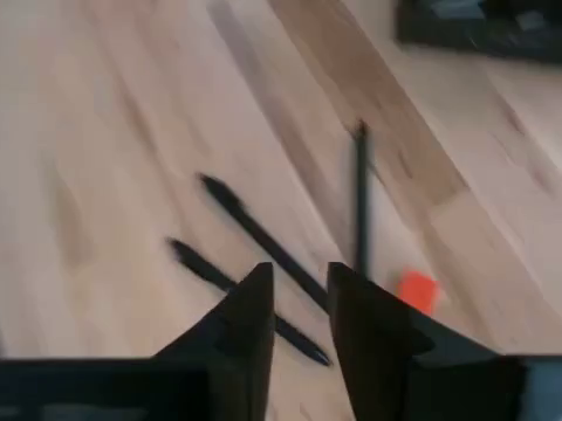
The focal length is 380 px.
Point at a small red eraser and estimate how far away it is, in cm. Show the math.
Position in the image: (417, 290)
Edge pixels: (398, 282), (437, 299)
Span in pixels = sqrt((437 - 398)**2 + (299 - 282)**2) = 43 px
Real span ~ 2.4 cm
Distance from the camera = focal length * real span / span in pixels = 380 * 2.4 / 43 = 21.2 cm
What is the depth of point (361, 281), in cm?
9.1
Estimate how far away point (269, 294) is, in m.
0.086
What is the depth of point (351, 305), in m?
0.081
